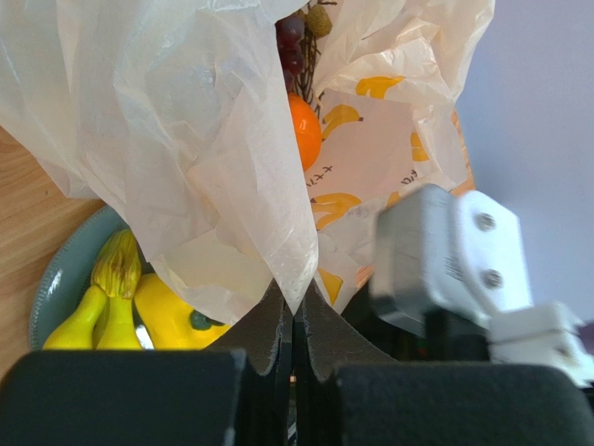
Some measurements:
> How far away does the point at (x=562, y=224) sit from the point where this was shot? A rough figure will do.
27 inches
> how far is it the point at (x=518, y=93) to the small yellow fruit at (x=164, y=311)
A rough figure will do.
24 inches
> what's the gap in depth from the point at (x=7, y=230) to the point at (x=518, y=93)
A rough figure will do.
13 inches
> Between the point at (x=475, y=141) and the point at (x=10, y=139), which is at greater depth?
The point at (x=475, y=141)
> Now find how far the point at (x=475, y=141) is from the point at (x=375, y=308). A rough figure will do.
27 inches
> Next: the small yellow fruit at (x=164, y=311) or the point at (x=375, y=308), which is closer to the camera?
The point at (x=375, y=308)
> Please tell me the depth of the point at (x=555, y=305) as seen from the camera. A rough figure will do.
4 inches
